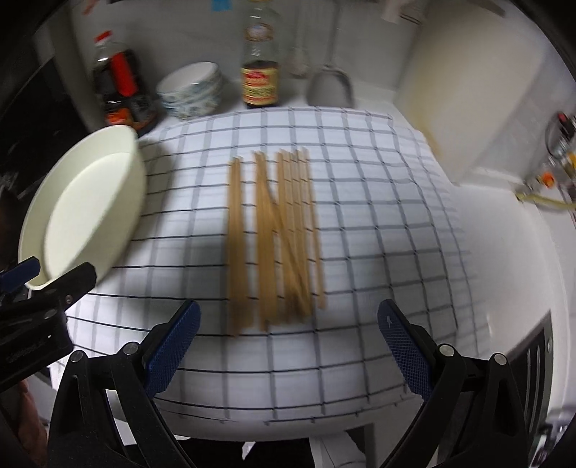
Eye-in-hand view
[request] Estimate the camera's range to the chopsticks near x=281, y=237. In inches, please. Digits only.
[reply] 10.1
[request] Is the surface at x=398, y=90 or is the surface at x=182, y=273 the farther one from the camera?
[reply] surface at x=398, y=90
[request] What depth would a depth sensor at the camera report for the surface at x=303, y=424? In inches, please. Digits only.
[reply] 6.7
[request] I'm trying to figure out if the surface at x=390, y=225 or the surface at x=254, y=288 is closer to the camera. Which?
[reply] surface at x=254, y=288
